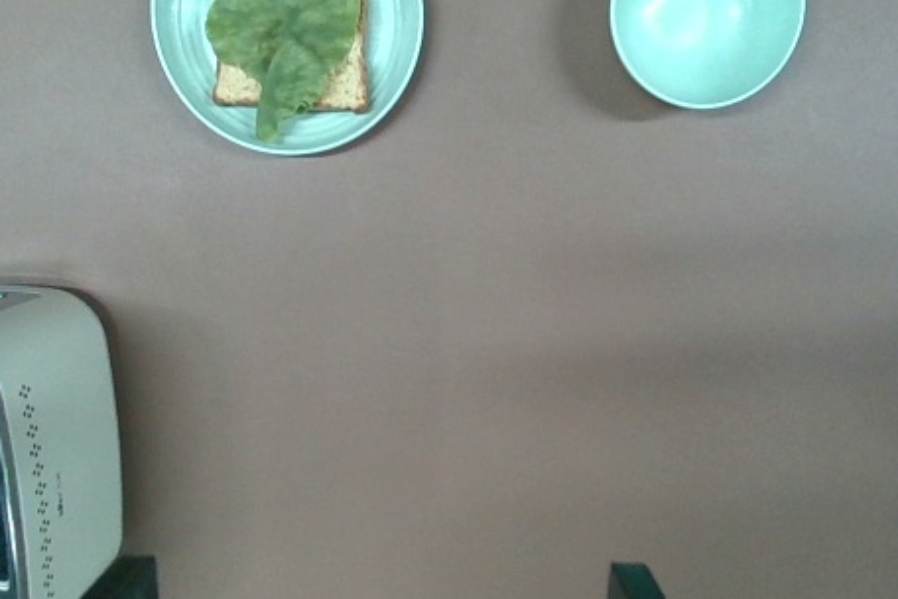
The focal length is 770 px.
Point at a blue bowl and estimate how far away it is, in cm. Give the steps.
Location: (707, 2)
Endpoints: (611, 6), (804, 6)
Size in the image = 804 - 611 = 193 px
Physical size ≈ 13.2 cm
Depth = focal length × physical size / size in the image = 770 × 13.2 / 193 = 52.7 cm
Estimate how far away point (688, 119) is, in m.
0.591
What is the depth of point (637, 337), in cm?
62.4
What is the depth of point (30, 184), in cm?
59.8
